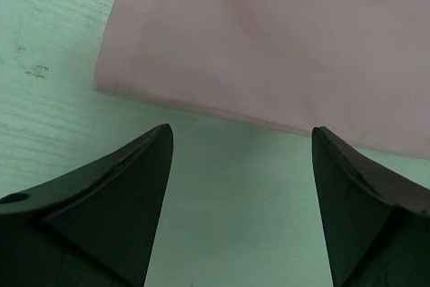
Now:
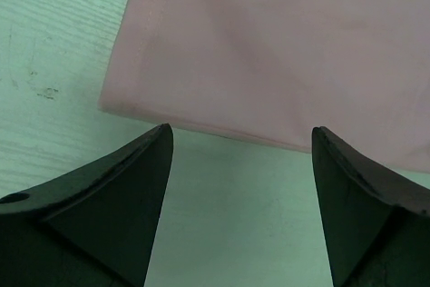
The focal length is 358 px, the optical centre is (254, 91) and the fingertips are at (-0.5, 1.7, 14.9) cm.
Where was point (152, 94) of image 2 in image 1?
[151, 74]
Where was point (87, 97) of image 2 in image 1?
[80, 76]
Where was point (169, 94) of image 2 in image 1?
[169, 74]
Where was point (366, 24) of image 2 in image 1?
[387, 0]
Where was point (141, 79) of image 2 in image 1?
[139, 57]
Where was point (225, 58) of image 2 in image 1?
[231, 35]
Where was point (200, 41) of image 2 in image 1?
[203, 16]
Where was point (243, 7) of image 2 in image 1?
out of view
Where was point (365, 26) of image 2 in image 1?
[385, 2]
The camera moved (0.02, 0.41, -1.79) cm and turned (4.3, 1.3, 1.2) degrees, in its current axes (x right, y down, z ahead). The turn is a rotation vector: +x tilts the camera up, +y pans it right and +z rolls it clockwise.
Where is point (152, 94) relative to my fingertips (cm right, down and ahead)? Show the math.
Same point in image 1: (151, 74)
Lens distortion: small
Corrected for the turn = (151, 74) rotated by (-4.3, -1.3, -1.2) degrees = (142, 103)
Disparity in x = 142 - 152 = -10 px
Pixels from centre = 142 - 254 = -112 px
Depth = (focal length * move right - pixels from centre * move ahead) / disparity = (358 * 0.02 - (-112) * (-1.79)) / (-10) = (7.16 - 200.48) / (-10) = -193.32 / (-10) = 19.3 cm
Right of the camera = (x - centre x) * depth / focal length = (152 - 254) * 19.3 / 358 = -5.5 cm
Down from the camera = (y - centre y) * depth / focal length = (94 - 91) * 19.3 / 358 = 0.2 cm
From the fingertips = (right, down, depth) - fingertips = (-5.5, 0.2, 19.3) - (-0.5, 1.7, 14.9) = (-5.0, -1.5, 4.4) cm
Is that point where the fingertips would close? no
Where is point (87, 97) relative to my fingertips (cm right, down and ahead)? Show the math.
Same point in image 1: (80, 76)
Lens distortion: small
Corrected for the turn = (80, 76) rotated by (-4.3, -1.3, -1.2) degrees = (70, 107)
Disparity in x = 70 - 87 = -17 px
Pixels from centre = 70 - 254 = -184 px
Depth = (focal length * move right - pixels from centre * move ahead) / disparity = (358 * 0.02 - (-184) * (-1.79)) / (-17) = (7.16 - 329.36) / (-17) = -322.2 / (-17) = 19.0 cm
Right of the camera = (x - centre x) * depth / focal length = (87 - 254) * 19.0 / 358 = -8.9 cm
Down from the camera = (y - centre y) * depth / focal length = (97 - 91) * 19.0 / 358 = 0.3 cm
From the fingertips = (right, down, depth) - fingertips = (-8.9, 0.3, 19.0) - (-0.5, 1.7, 14.9) = (-8.4, -1.4, 4.1) cm
Is that point where the fingertips would close? no
